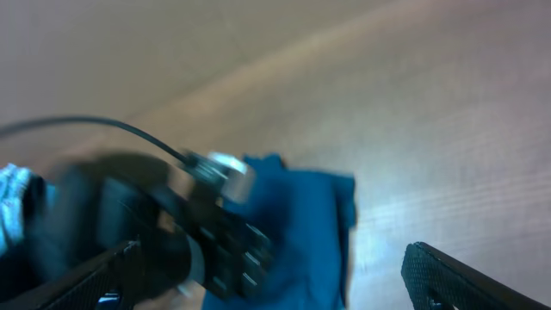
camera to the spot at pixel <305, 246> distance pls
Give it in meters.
About 0.389 m

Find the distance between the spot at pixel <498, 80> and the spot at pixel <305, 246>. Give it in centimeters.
About 36.8 cm

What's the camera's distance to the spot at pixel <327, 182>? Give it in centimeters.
About 41.7 cm

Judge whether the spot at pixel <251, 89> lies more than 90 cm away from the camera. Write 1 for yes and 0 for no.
0

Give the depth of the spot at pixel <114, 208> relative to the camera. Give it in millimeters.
About 165 mm

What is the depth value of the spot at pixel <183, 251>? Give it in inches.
About 9.1 in

